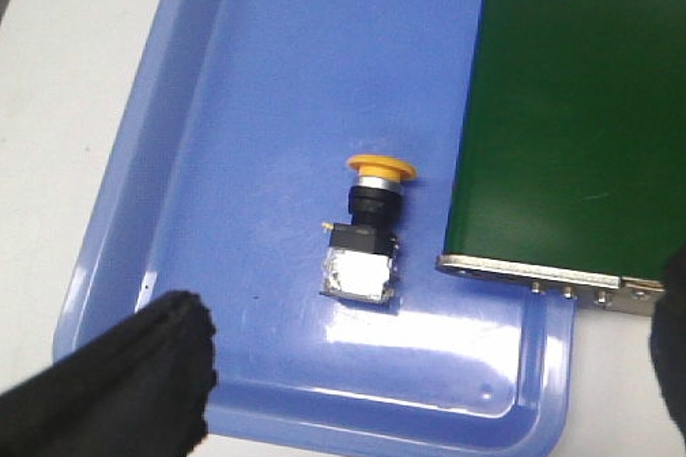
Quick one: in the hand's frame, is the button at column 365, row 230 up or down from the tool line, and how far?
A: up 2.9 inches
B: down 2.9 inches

B

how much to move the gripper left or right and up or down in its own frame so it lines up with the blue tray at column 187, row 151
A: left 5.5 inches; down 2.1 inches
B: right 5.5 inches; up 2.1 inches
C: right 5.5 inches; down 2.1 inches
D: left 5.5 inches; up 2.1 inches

A

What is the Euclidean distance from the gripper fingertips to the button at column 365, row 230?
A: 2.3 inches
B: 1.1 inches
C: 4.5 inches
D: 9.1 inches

D

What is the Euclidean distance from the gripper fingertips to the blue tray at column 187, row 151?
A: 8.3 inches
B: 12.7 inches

B

